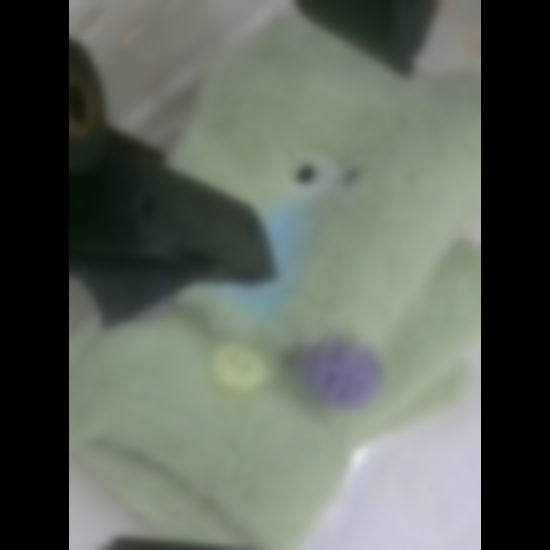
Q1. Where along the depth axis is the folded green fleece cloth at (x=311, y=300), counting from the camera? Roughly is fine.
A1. 156 mm

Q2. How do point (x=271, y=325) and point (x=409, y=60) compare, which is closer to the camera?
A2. point (x=409, y=60)

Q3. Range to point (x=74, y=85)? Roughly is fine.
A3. 69 mm

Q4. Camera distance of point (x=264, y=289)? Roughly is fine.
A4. 159 mm

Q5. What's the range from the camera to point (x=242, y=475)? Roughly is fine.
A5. 151 mm

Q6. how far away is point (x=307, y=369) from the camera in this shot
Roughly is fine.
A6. 158 mm

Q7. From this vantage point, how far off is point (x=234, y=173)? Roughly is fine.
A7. 172 mm

